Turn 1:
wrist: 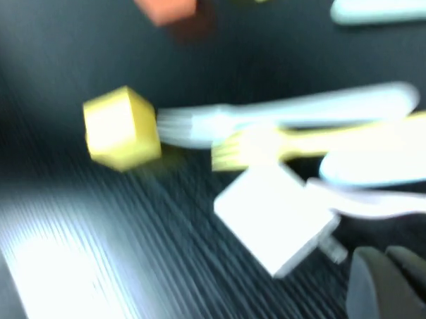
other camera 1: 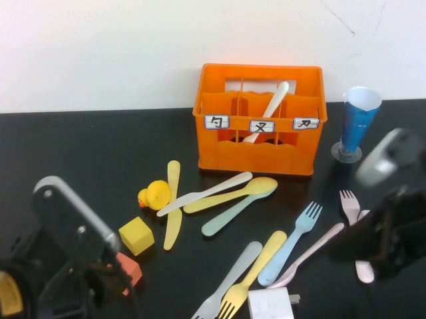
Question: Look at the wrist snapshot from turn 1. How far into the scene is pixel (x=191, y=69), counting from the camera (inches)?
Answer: about 12.7 in

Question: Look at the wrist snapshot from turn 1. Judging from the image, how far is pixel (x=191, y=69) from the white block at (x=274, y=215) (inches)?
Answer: about 5.5 in

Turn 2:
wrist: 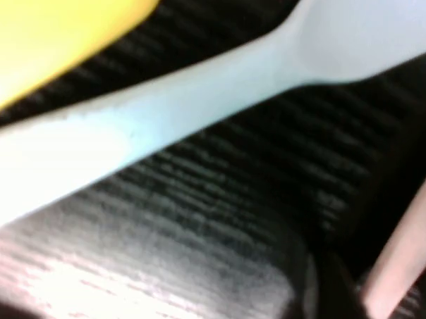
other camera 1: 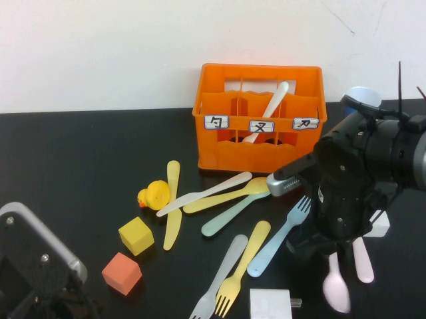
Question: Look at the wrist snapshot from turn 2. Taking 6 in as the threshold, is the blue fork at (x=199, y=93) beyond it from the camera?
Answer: nope

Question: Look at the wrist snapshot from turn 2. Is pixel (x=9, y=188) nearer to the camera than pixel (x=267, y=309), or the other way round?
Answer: pixel (x=9, y=188)

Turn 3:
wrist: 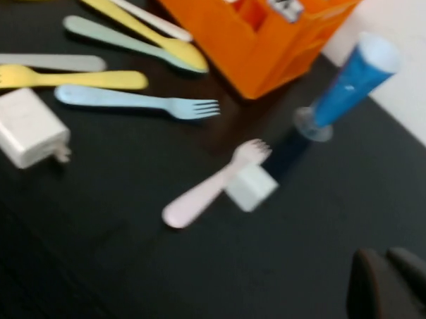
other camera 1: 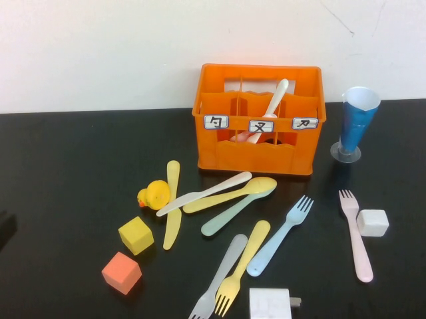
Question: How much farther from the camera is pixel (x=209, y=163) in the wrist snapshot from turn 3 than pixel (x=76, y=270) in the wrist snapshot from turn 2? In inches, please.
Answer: 12.3 in

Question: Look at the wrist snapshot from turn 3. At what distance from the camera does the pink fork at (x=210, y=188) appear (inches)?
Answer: about 16.0 in

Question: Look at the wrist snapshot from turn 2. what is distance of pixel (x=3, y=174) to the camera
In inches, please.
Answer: about 4.1 in

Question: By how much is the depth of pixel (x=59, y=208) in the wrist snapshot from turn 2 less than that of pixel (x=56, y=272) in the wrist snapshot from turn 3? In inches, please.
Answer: 8.1 in

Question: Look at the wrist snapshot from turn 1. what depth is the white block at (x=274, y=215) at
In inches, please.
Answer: about 9.3 in

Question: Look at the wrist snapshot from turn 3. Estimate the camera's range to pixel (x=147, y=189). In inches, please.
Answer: about 15.1 in

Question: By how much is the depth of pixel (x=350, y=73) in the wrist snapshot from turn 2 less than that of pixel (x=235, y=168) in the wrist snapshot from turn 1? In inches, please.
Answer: 6.8 in

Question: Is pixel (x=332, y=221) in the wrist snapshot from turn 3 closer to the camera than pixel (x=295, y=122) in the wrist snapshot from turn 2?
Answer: nope

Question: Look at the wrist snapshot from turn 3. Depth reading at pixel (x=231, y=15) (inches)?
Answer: about 18.8 in

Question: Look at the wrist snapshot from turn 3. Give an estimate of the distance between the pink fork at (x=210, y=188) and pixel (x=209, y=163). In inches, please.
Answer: about 1.3 in

